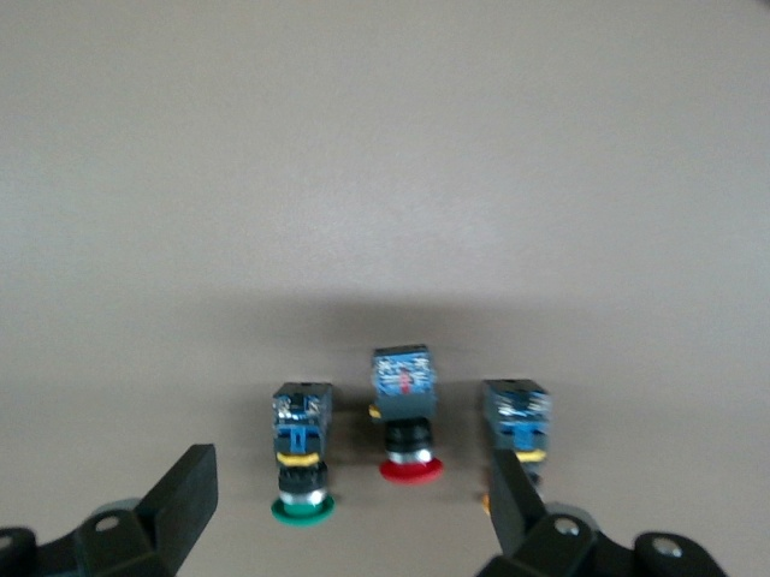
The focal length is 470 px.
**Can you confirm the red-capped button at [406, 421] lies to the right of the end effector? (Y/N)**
Y

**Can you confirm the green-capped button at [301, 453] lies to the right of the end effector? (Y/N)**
N

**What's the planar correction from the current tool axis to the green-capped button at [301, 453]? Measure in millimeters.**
The gripper should go 37mm to the left and 44mm down.

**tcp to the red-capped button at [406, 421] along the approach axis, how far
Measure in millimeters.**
Something like 107mm.

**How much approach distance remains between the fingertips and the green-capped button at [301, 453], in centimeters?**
Close to 9.6cm.

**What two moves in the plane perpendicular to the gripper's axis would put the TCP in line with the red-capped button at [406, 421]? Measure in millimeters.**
In the gripper's own frame, pointing the fingers straight at the red-capped button at [406, 421] calls for a shift of 22mm to the right and 30mm down.

